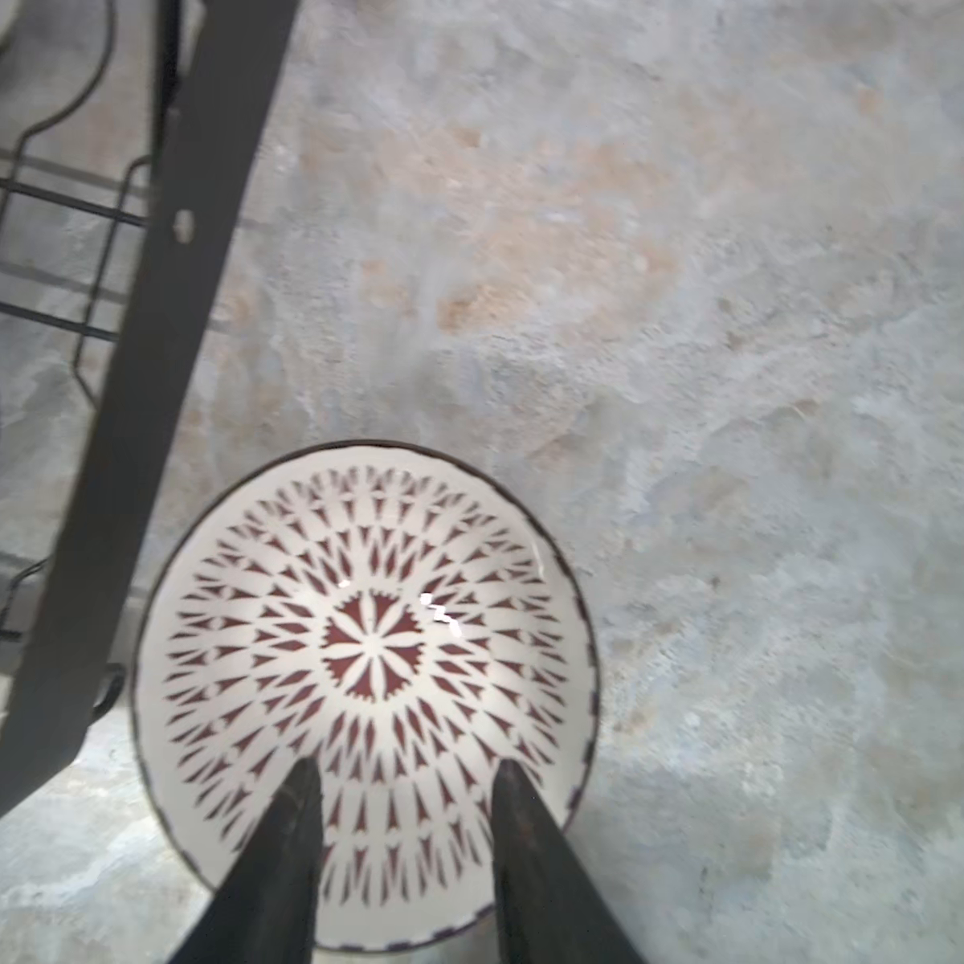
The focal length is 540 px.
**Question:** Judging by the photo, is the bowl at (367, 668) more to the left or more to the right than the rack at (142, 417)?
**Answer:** right

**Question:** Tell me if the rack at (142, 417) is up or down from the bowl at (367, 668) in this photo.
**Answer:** up

